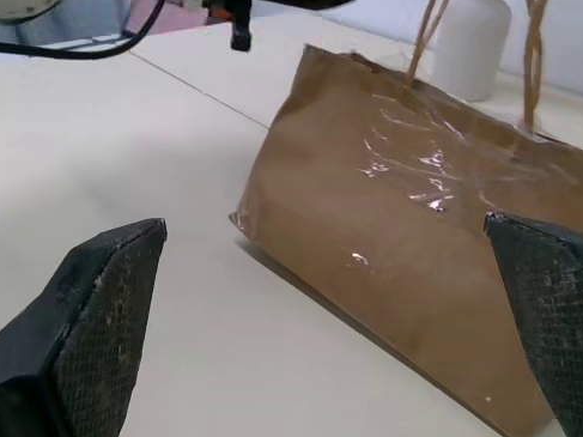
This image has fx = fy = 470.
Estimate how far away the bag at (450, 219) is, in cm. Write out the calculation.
True size ≈ 12.8 cm
Opposite edges: (393, 348), (495, 121)
Size in the image = √((495 - 393)² + (348 - 121)²) = 249 px
Depth = focal length · true size / size in the image = 470 · 12.8 / 249 = 24.2 cm
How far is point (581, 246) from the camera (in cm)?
7.5
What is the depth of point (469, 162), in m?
0.242
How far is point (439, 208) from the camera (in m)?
0.246
